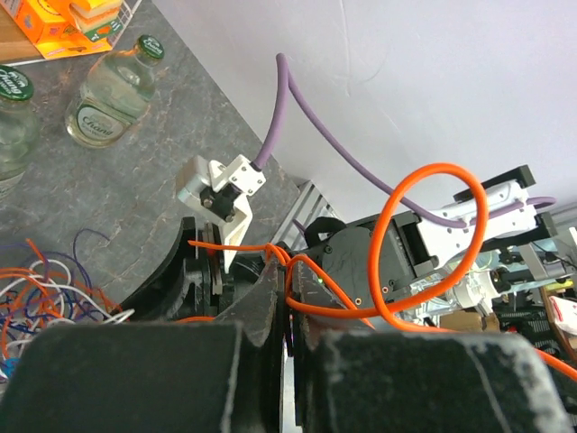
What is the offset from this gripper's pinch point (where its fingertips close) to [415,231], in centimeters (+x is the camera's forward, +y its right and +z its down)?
(18.4, 11.7, -0.6)

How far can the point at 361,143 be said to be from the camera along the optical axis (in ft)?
2.30

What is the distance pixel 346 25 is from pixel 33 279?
57.2 cm

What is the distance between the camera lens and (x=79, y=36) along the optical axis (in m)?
0.45

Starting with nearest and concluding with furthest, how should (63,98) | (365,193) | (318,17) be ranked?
(63,98) < (318,17) < (365,193)

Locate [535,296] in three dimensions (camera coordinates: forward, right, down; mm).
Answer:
(3869, 2664, 873)

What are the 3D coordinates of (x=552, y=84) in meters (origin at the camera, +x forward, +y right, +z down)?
(0.546, 0.403, -0.208)

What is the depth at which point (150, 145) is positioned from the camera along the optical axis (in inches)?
20.14

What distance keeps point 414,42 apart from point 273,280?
588 mm

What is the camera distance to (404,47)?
0.58 meters

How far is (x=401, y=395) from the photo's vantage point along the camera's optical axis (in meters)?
0.03

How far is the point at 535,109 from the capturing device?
1.880 feet

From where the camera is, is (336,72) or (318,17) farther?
(336,72)

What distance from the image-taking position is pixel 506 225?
1.298 feet

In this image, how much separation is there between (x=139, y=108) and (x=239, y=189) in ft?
0.75

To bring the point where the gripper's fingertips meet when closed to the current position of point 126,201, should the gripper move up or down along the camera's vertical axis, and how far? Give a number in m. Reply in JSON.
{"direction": "up", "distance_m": 0.040}

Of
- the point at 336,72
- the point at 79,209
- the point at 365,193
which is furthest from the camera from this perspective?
the point at 365,193

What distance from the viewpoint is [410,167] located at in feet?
2.29

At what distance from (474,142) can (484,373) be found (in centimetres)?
69.4

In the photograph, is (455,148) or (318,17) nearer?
(318,17)

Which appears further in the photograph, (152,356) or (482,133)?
(482,133)

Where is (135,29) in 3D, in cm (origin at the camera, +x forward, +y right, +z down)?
(57.5, -26.0, -30.9)

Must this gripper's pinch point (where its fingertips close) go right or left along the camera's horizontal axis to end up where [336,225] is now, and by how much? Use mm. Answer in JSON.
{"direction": "right", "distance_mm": 39}

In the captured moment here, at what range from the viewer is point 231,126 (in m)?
0.67

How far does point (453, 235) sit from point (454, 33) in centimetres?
37.6

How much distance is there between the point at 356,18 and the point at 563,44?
0.31m

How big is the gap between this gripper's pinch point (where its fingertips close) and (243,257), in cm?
15.1
